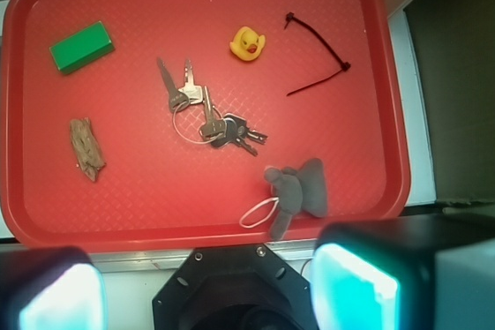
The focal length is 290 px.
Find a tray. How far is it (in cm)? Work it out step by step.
Pixel: (21, 168)
Edge pixels: (0, 112), (398, 92)
Size in pixels = sqrt((398 - 0)^2 + (112 - 92)^2) = 399 px
Physical size ≈ 40.0 cm
Distance = focal length * physical size / size in pixels = 290 * 40.0 / 399 = 29.1 cm
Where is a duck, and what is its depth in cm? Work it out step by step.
Pixel: (249, 42)
Edge pixels: (233, 37), (261, 52)
Size in pixels = sqrt((261 - 233)^2 + (52 - 37)^2) = 32 px
Physical size ≈ 3.1 cm
Distance = focal length * physical size / size in pixels = 290 * 3.1 / 32 = 28.1 cm
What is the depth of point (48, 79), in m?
0.288
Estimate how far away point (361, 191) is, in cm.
29.3
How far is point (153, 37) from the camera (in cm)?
29.5
